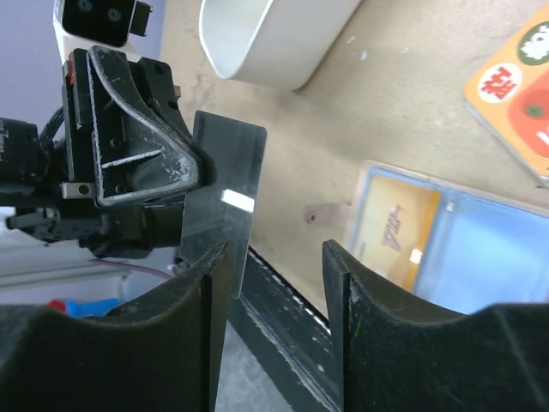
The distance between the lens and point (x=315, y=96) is 32.0 centimetres.
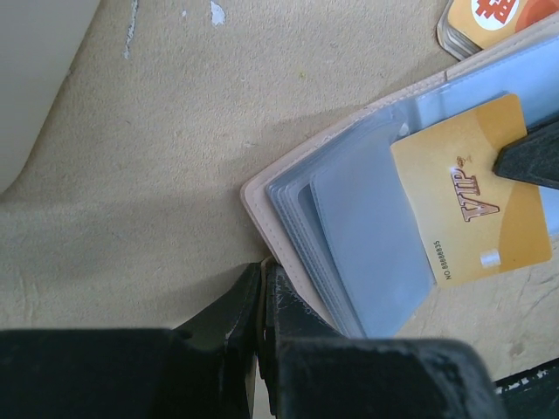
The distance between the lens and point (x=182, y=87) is 12.0 centimetres.
